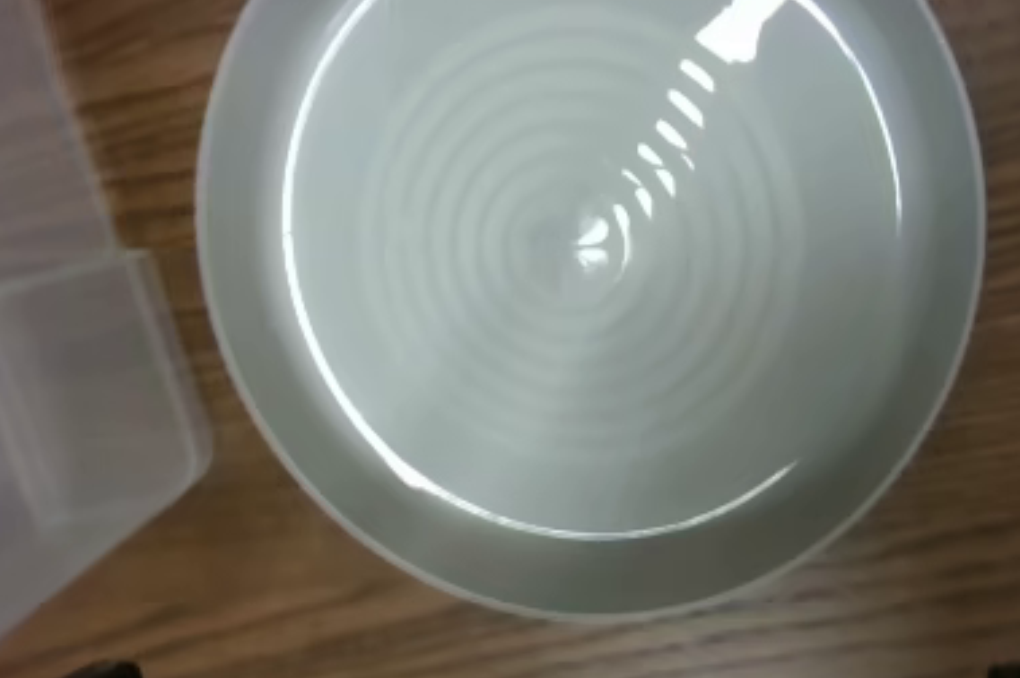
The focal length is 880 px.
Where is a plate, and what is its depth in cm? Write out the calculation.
Position in the image: (590, 165)
Edge pixels: (203, 266), (980, 266)
Size in the image = 980 - 203 = 777 px
True size ~ 18.9 cm
Depth = focal length * true size / size in the image = 880 * 18.9 / 777 = 21.4 cm
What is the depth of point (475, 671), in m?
0.26
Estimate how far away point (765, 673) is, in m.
0.23
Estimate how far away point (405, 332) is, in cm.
23.5
